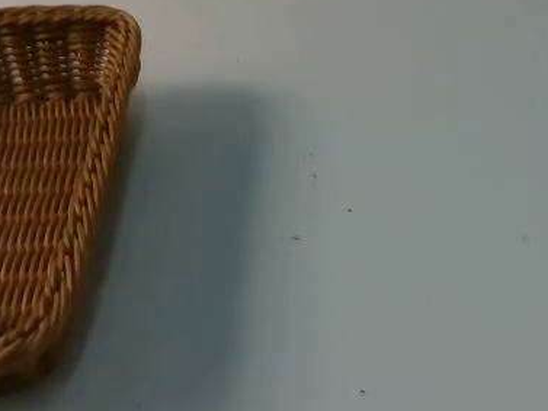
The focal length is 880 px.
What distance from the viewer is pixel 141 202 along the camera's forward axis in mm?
574

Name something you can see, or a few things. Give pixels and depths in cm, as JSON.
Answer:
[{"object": "basket", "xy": [117, 115], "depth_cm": 54.4}]

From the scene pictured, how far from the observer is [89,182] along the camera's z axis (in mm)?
500

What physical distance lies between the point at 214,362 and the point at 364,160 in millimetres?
177

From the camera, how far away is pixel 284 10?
2.356 feet

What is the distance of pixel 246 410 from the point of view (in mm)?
445

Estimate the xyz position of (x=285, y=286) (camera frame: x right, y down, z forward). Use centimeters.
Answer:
(0.6, 4.6, 50.3)

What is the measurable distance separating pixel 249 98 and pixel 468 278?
0.23 meters

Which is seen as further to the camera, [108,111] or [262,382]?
[108,111]

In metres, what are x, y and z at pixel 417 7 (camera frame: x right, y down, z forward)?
(0.111, -0.152, 0.695)

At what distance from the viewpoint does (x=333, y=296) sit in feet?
1.61

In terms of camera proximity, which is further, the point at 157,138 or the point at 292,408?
the point at 157,138

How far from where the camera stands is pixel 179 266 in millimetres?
527

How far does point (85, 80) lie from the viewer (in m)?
0.64

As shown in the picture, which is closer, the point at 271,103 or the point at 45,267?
the point at 45,267

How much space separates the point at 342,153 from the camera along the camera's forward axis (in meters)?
0.58

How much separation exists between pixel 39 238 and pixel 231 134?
147mm

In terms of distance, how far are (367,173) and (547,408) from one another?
202 millimetres
